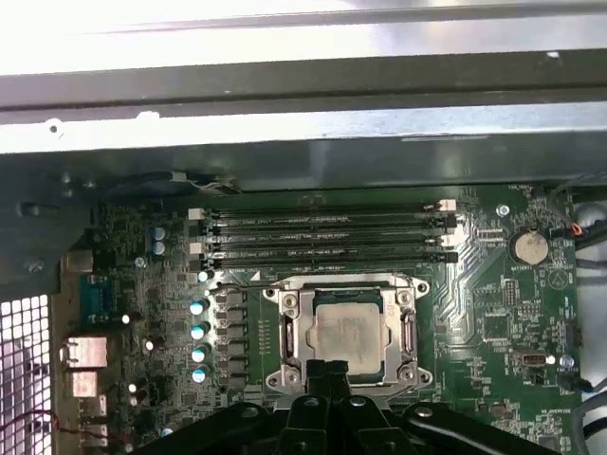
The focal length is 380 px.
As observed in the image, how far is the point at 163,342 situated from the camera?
23.6 centimetres

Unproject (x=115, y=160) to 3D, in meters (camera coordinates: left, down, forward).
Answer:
(0.078, -0.030, 0.157)

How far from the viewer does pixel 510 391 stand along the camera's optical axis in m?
0.23

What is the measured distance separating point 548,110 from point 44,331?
0.781 ft

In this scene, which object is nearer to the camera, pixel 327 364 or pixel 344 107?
pixel 344 107

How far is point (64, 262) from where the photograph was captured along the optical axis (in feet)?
0.69

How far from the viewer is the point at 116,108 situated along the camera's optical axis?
0.291 feet

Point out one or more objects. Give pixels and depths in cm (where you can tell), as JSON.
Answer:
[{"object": "thin wire lever", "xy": [248, 286]}, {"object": "cpu cover", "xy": [289, 332], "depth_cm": 23.0}, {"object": "coin battery", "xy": [528, 248], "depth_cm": 22.6}]

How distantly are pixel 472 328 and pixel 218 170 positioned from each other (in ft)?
0.59

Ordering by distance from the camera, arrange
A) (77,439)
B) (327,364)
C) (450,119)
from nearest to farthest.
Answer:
(450,119) < (327,364) < (77,439)

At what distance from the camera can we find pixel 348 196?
0.23 meters

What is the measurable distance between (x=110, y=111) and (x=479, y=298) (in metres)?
0.22

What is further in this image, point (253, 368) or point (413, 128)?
point (253, 368)

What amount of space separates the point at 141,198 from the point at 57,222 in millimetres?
69

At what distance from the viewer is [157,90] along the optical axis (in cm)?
8.7

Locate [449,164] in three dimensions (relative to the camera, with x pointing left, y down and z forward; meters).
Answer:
(-0.068, -0.031, 0.172)

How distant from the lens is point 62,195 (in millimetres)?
172

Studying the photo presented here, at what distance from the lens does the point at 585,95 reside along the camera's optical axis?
0.280 ft
